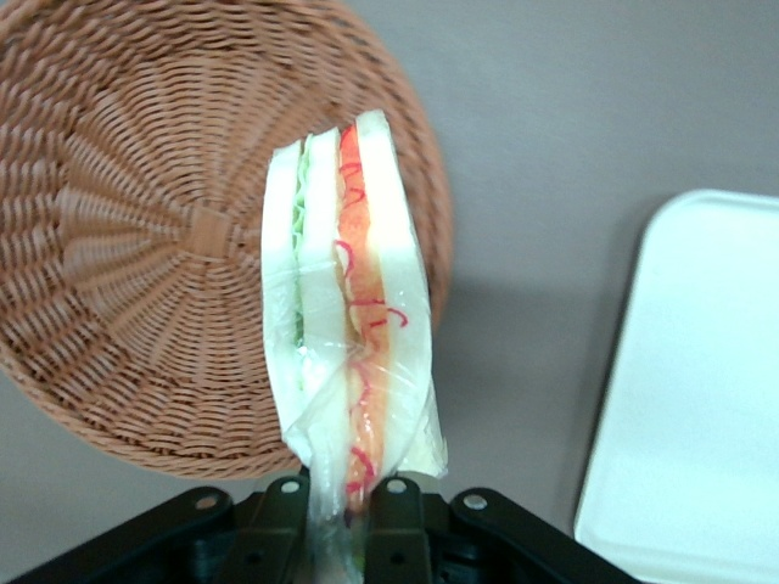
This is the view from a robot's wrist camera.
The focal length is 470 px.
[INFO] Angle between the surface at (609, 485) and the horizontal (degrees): 1 degree
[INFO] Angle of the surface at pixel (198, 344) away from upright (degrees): 85 degrees
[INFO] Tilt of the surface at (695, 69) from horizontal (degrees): 0 degrees
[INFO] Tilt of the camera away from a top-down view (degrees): 12 degrees
